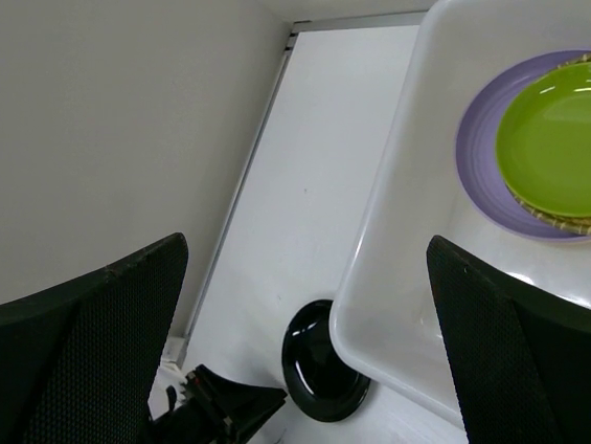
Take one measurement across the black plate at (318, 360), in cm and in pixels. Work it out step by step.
Real size ≈ 14.7 cm
Edges: (295, 314), (344, 418)
Apparent size = √((344 - 295)² + (418 - 314)²) = 115 px
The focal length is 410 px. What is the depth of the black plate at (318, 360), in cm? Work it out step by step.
Distance from the camera = focal length × real size / apparent size = 410 × 14.7 / 115 = 52.4 cm
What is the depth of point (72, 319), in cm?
8.1
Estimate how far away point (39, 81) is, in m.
0.561
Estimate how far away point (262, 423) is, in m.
0.493
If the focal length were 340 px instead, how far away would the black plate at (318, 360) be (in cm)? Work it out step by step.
Distance from the camera = focal length × real size / apparent size = 340 × 14.7 / 115 = 43.5 cm
